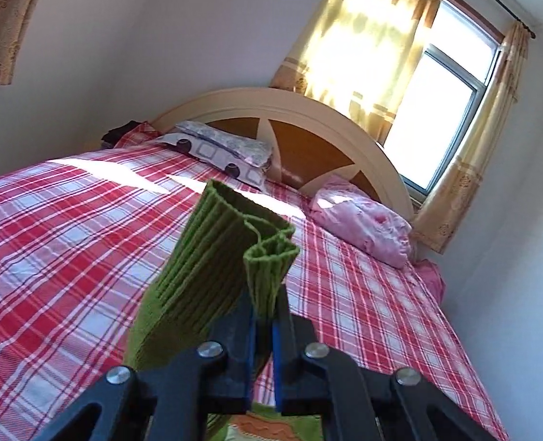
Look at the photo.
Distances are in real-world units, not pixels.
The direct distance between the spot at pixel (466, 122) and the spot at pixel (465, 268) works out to 1.1 m.
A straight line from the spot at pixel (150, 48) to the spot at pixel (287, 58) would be 0.9 m long.
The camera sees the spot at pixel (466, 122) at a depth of 1.6 m.
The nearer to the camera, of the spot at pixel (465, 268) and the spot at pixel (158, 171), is the spot at pixel (158, 171).
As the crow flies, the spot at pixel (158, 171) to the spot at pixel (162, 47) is 1.1 m.
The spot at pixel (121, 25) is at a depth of 1.4 m.
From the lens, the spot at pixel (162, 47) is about 1.6 m away.
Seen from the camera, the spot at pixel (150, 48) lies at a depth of 1.6 m.
